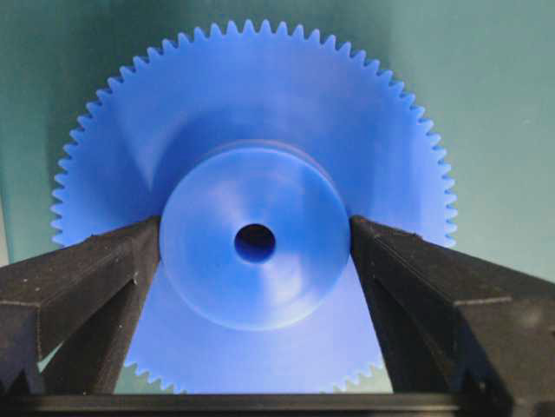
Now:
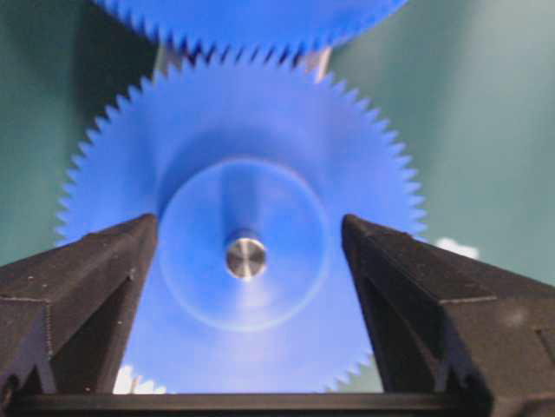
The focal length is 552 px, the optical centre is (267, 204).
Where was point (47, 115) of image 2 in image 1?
out of view
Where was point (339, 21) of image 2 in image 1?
out of view
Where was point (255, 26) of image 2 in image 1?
out of view
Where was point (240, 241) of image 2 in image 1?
moved
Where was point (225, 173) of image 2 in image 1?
moved
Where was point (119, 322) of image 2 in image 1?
on the gripper
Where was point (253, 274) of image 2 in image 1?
moved
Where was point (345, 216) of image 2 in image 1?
moved
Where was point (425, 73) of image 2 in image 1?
out of view
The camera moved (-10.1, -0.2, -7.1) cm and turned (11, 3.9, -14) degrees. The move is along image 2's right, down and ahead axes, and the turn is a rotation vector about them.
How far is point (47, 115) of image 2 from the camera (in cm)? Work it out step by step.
Same point in image 1: out of view, so can't triangulate
Estimated depth ≈ 23.1 cm
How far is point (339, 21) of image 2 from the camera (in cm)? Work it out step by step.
Same point in image 1: out of view, so can't triangulate
Estimated depth ≈ 18.5 cm
